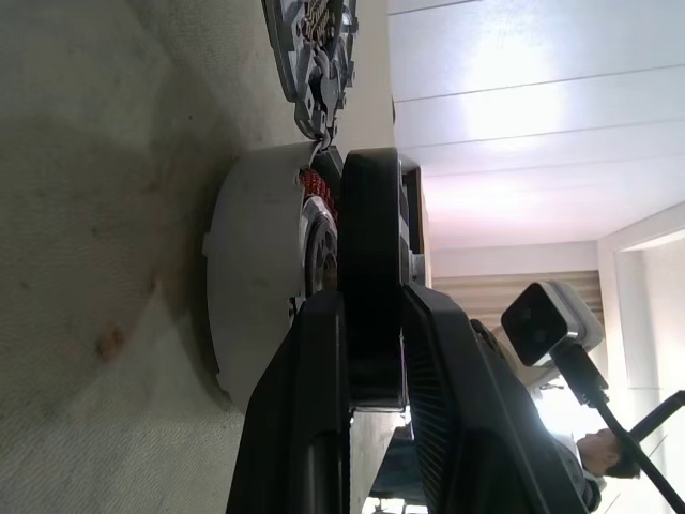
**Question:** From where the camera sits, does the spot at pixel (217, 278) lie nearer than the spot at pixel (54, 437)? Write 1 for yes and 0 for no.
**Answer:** 0

